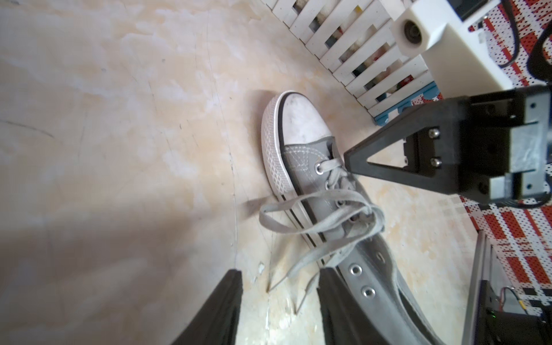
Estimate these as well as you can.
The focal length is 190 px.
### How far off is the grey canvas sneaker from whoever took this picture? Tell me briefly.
The grey canvas sneaker has a depth from the camera of 15.5 cm.

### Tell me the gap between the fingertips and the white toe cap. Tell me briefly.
The white toe cap lies roughly 11.5 cm from the fingertips.

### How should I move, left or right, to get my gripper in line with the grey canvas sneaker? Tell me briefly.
With respect to the fingers, the grey canvas sneaker is located on the right.

